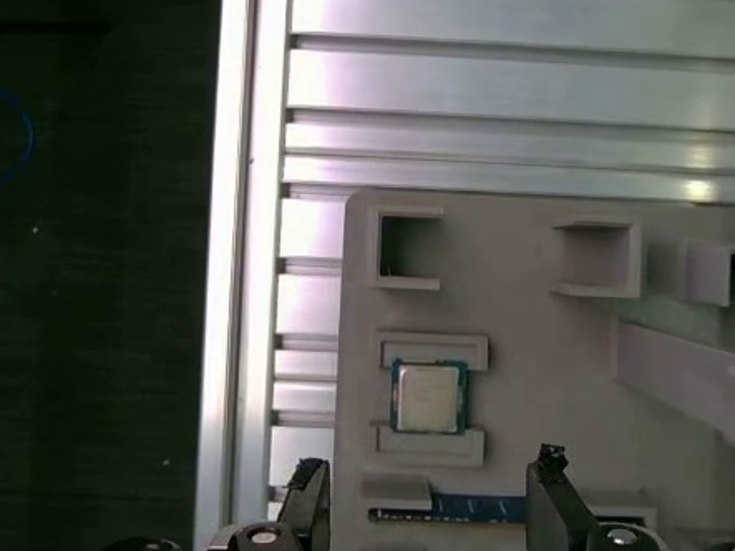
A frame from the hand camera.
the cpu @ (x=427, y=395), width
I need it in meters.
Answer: 0.037 m
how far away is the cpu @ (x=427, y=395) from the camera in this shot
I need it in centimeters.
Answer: 32.7 cm
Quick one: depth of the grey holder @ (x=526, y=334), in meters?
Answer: 0.343 m
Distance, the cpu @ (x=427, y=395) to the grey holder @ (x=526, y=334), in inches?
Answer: 2.4 in
